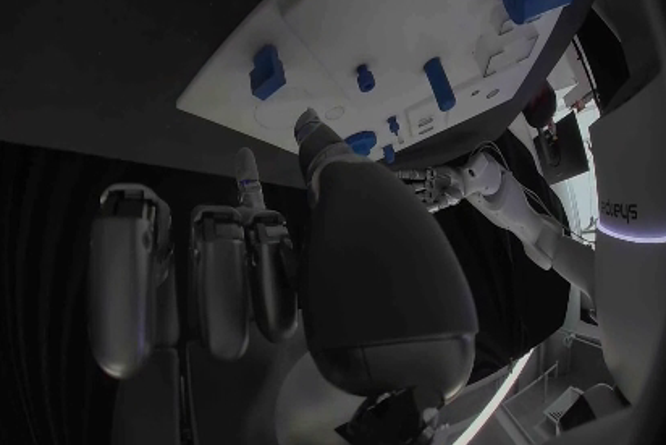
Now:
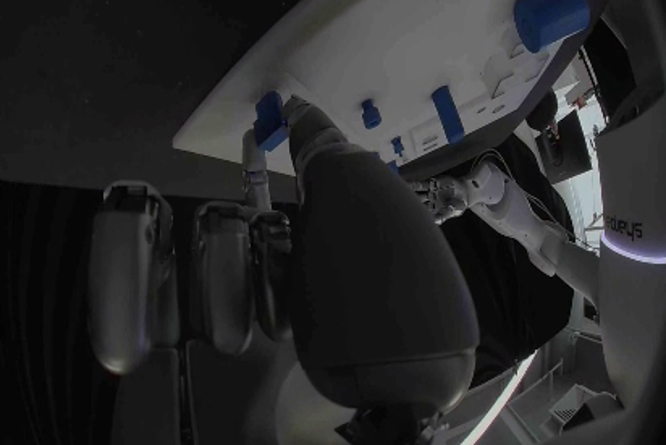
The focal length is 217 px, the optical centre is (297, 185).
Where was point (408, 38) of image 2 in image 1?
[397, 2]
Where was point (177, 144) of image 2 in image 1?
[180, 106]
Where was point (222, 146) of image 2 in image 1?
[223, 108]
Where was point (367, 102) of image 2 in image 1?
[362, 67]
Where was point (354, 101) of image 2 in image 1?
[350, 66]
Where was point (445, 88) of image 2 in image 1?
[437, 59]
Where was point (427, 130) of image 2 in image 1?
[422, 110]
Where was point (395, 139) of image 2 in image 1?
[391, 118]
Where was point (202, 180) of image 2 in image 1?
[203, 150]
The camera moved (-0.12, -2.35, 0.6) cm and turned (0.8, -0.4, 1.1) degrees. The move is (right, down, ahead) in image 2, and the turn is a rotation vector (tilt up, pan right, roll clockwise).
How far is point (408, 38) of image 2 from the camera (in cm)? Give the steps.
In image 1: (397, 2)
Lens distortion: too large to triangulate
Estimated depth: about 9.9 cm
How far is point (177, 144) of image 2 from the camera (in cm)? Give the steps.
In image 1: (180, 106)
Lens distortion: too large to triangulate
Estimated depth: about 16.0 cm
